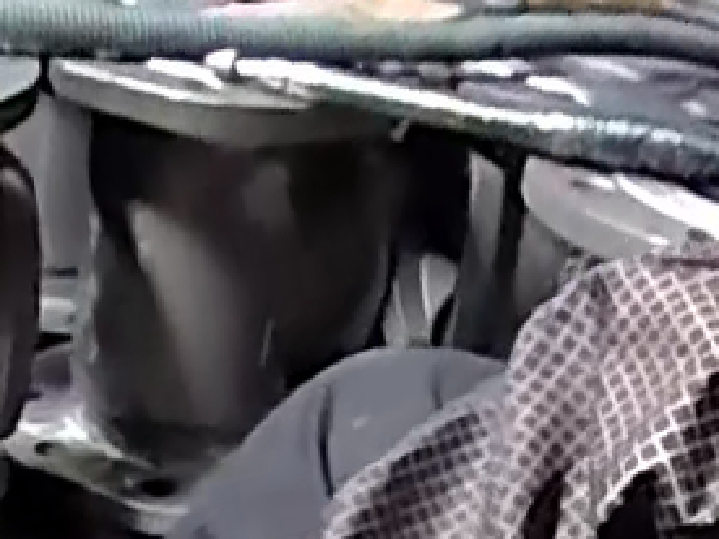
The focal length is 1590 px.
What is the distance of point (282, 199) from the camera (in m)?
0.768

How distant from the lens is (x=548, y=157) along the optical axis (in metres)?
0.653

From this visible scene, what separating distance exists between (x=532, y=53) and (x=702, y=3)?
1.281 m

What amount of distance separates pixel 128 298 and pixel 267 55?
0.507 feet

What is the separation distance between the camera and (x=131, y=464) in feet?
2.638

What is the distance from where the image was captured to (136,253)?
77.1 centimetres

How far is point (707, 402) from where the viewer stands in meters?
0.262

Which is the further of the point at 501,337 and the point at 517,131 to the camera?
the point at 501,337

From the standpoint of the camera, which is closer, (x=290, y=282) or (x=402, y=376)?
(x=402, y=376)

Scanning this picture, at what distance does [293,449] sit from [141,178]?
1.146 ft

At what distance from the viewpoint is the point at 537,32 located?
789 mm

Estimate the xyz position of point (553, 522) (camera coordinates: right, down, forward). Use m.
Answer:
(0.035, 0.046, 0.290)

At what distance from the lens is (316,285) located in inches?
31.94

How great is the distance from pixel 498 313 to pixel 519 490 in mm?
534

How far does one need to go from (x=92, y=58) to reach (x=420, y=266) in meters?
0.298

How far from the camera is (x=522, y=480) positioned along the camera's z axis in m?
0.287

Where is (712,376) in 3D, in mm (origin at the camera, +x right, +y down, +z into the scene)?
(57, 17, 262)

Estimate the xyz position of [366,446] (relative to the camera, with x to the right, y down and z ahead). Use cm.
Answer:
(0.2, 4.7, 41.8)

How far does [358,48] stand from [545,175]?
0.147 meters

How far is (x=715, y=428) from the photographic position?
263 mm

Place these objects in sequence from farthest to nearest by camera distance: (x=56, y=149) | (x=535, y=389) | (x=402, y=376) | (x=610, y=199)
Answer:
(x=56, y=149), (x=610, y=199), (x=402, y=376), (x=535, y=389)

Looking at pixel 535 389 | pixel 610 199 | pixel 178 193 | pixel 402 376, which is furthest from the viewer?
pixel 178 193
